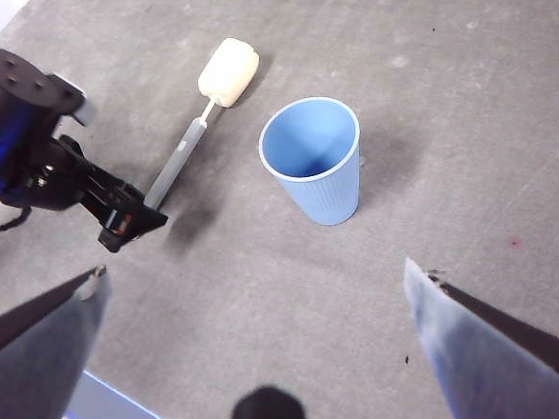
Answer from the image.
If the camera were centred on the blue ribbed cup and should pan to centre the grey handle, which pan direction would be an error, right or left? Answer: right
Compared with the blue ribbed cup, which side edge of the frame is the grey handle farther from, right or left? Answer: right
